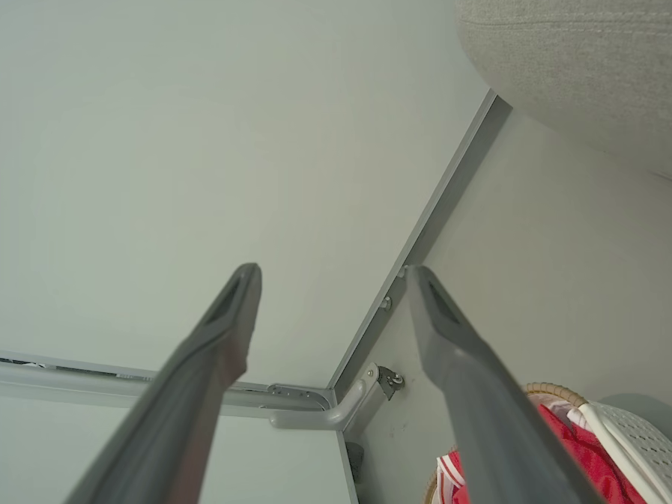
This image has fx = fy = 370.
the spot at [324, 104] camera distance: 62 cm.
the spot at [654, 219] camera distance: 44 cm.
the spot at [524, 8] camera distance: 25 cm.
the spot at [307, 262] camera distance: 78 cm.
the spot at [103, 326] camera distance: 75 cm.
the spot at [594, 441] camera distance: 34 cm.
